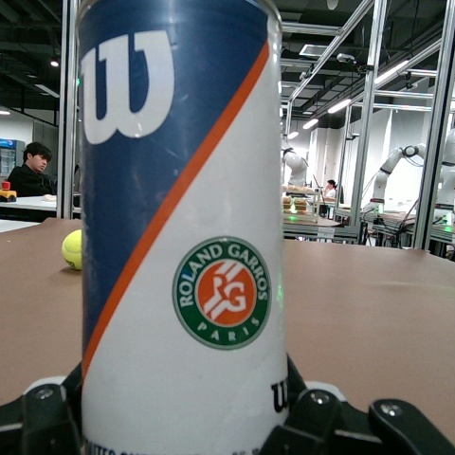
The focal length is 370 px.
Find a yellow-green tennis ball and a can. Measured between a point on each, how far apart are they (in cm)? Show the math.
Yellow-green tennis ball: pixel (71, 245), depth ≈ 58.5 cm
Can: pixel (185, 357), depth ≈ 9.7 cm
Offset in the image plane ≈ 22.0 cm
Depth offset = 58.5 − 9.7 = 48.8 cm
Total distance = √(offset in the image plane² + depth offset²) = √(22.0² + 48.8²) = 53.5 cm
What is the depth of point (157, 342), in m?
0.10
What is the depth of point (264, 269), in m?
0.10
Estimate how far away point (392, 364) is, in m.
0.36
